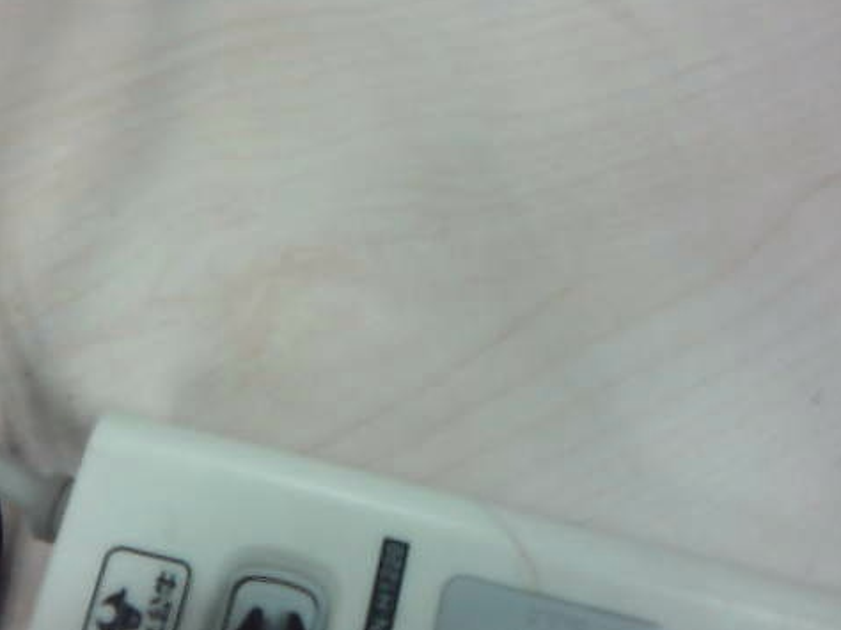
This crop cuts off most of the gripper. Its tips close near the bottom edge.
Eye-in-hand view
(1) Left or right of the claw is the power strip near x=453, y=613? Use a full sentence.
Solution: Relative to my fingers, the power strip near x=453, y=613 is on my right.
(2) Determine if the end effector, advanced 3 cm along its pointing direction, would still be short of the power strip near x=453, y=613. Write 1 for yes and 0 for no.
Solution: 0
